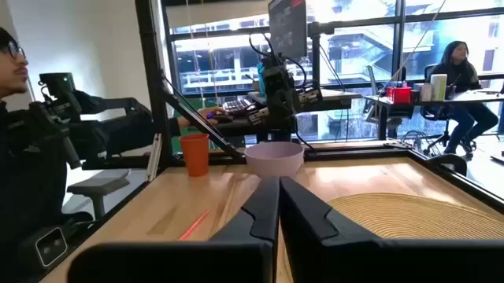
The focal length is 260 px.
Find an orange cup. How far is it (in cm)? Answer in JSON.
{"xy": [193, 141], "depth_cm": 65.2}
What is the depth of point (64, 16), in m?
2.37
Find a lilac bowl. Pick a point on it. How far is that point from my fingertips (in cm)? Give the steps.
Where the fingertips would meet: at (279, 186), depth ≈ 10.9 cm
Lilac bowl: at (277, 161), depth ≈ 58.5 cm
Forward = object depth − fingertip depth = 58.5 − 10.9 = 47.6 cm
Right of the fingertips ≈ 4.1 cm
Down from the fingertips ≈ 2.5 cm
Straight-line distance = √(forward² + right² + down²) = √(47.6² + 4.1² + 2.5²) = 47.8 cm
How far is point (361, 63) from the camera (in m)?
3.32
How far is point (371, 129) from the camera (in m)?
3.09
